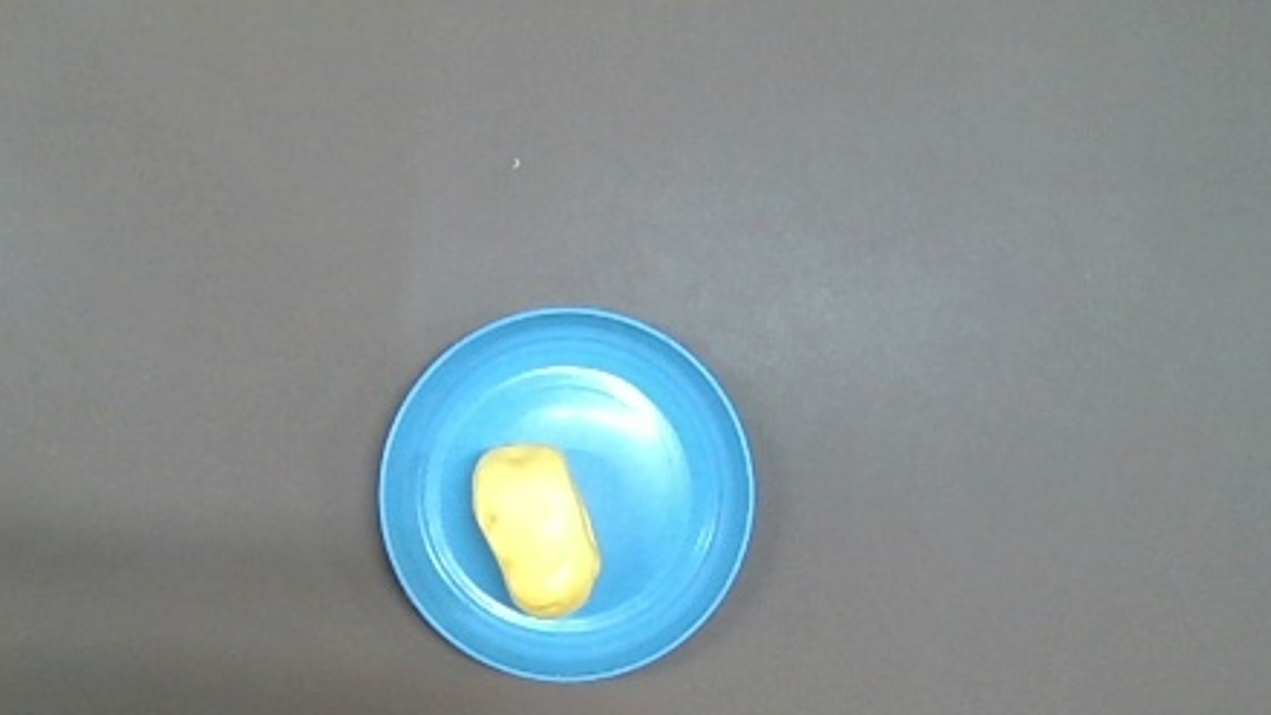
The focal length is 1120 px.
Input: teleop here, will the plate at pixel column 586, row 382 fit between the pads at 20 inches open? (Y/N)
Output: Y.
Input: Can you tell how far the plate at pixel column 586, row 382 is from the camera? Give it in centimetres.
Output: 59.1
